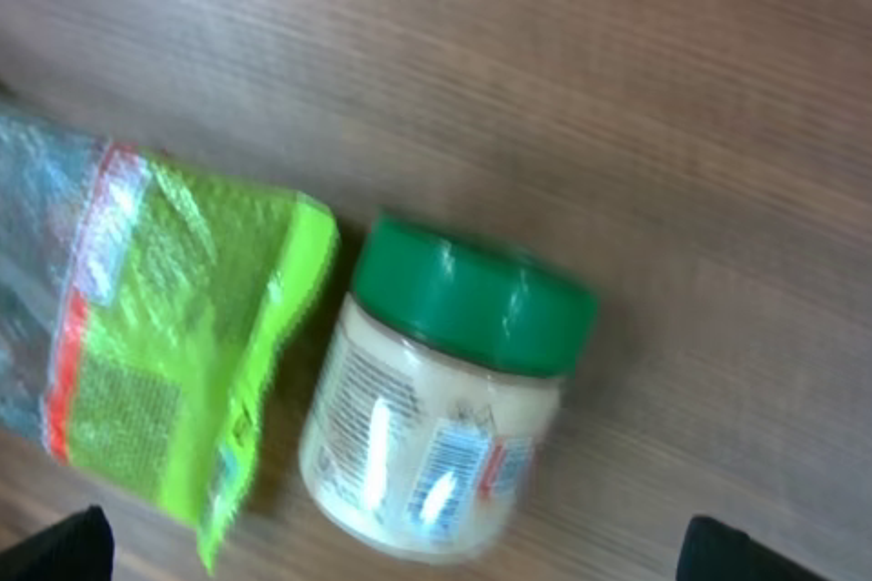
If crop_x is updated from the jar's center x to the green packet at (95, 315)'s center x, does the crop move toward the left or right? Return JSON. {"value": "left"}
When the green packet at (95, 315) and the jar are slid together sideways, which edge of the green packet at (95, 315) makes contact, right or left? Return JSON. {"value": "right"}
